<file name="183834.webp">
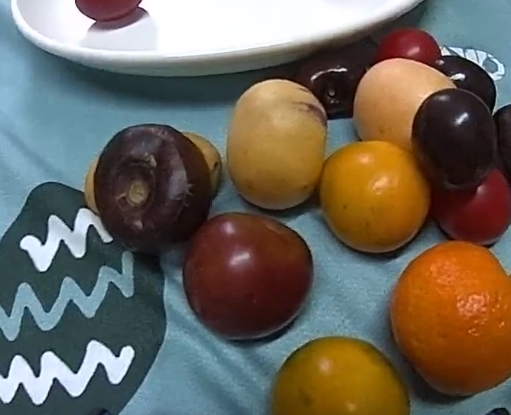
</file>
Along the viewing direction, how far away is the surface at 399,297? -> Its depth is about 12.6 cm.
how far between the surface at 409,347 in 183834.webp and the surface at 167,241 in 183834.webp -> About 7.8 cm.
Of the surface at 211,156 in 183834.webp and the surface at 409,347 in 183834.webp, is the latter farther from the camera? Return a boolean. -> False
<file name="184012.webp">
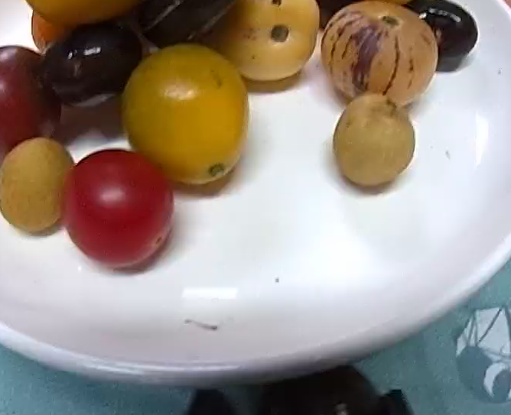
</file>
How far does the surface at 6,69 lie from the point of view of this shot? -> I'd say 12.9 cm.
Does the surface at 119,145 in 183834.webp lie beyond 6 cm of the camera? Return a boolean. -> True
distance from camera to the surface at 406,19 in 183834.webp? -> I'd say 23.5 cm.
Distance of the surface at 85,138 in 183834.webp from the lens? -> Close to 20.1 cm.
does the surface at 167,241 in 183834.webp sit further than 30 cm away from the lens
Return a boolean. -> False
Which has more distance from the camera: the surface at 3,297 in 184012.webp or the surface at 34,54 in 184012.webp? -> The surface at 34,54 in 184012.webp lies farther out.
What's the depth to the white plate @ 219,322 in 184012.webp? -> Estimated at 12.0 cm.
